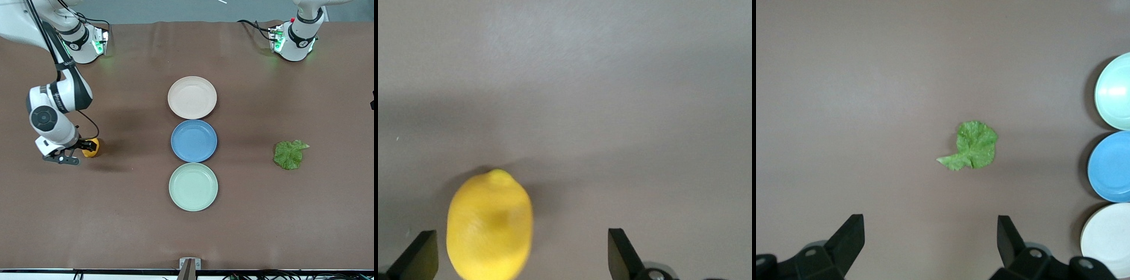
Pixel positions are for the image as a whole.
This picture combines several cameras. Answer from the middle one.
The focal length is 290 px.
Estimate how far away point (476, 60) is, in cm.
22.3
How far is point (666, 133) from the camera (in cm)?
26.0
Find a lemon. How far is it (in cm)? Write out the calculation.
Location: (489, 228)
Edges: (446, 228), (532, 228)
Size in pixels = 532 - 446 = 86 px
True size ≈ 6.3 cm
Distance = focal length × true size / size in pixels = 290 × 6.3 / 86 = 21.2 cm
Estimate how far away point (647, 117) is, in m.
0.254
